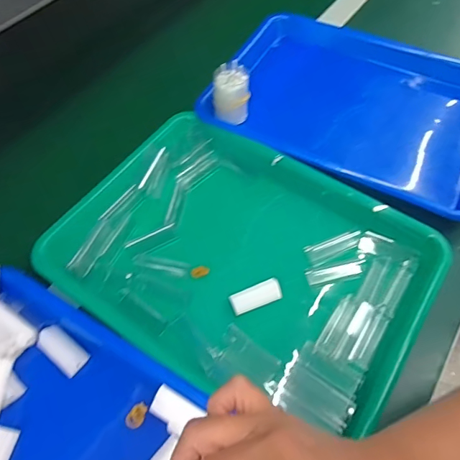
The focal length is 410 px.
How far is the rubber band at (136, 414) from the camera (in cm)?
32.6
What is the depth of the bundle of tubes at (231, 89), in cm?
47.7
